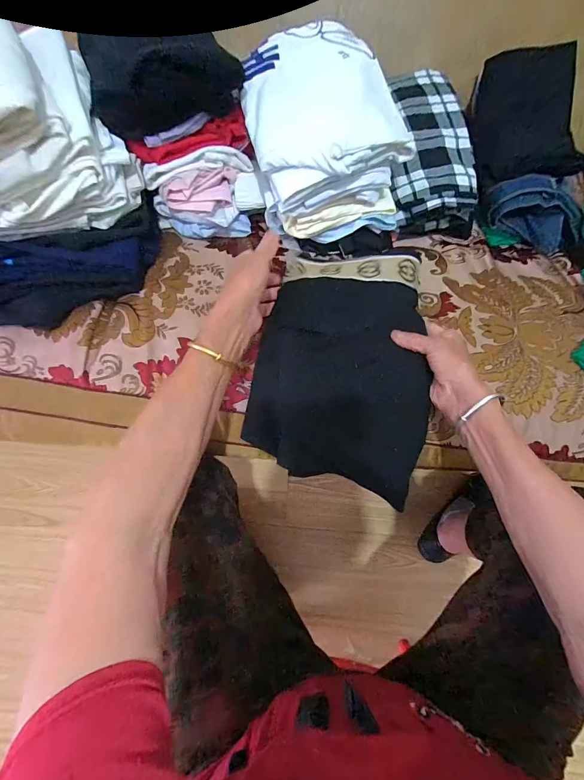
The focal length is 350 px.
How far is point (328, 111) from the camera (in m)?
0.443
